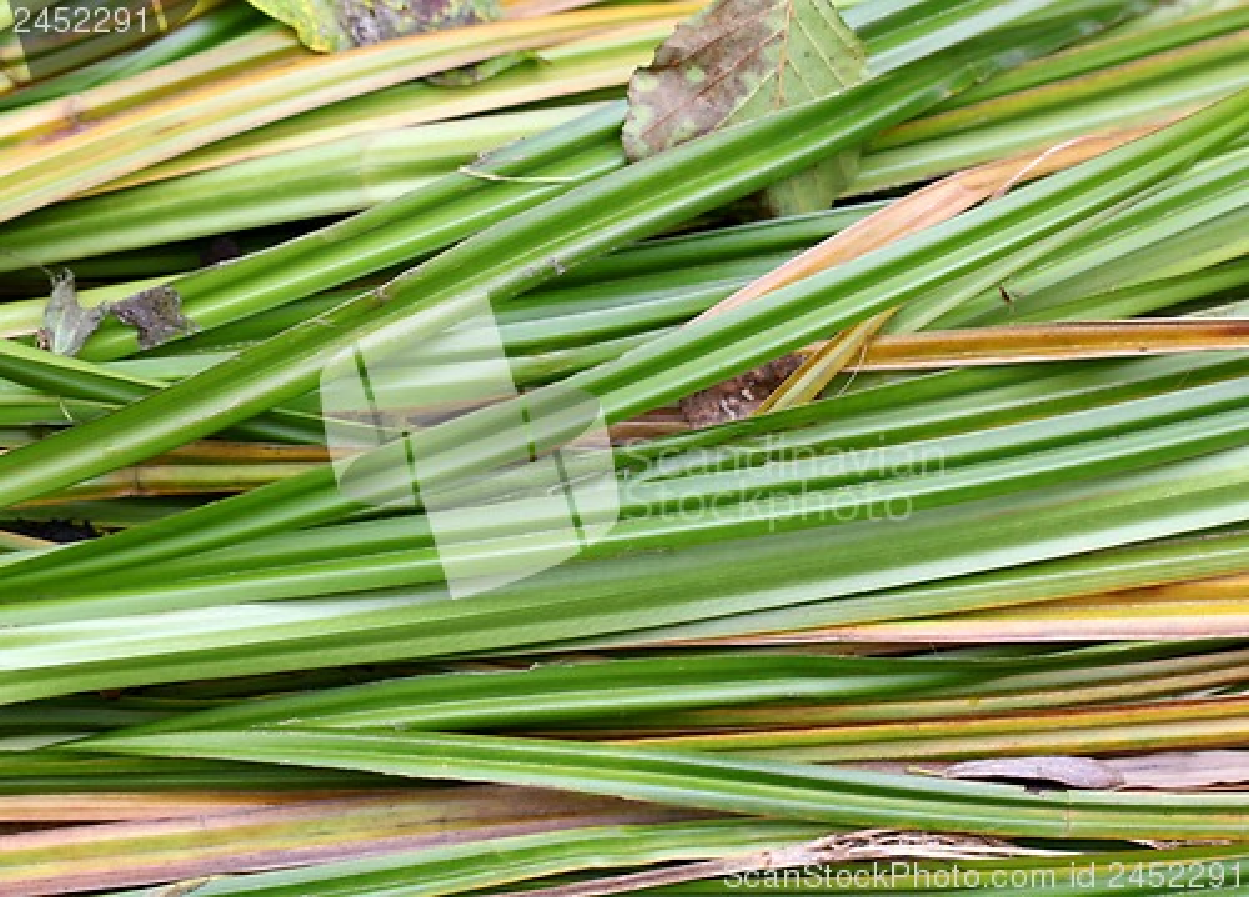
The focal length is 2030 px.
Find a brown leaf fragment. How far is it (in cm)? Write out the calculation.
Position in the image: (1040, 770)
Edge pixels: (947, 768), (1122, 778)
Size in pixels = √((1122 - 947)² + (778 - 768)²) = 175 px
True size ≈ 5.5 cm
Depth = focal length × true size / size in pixels = 2030 × 5.5 / 175 = 63.8 cm
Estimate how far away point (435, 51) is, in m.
0.664
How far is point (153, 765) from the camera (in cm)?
63.8
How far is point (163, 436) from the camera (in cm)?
60.7
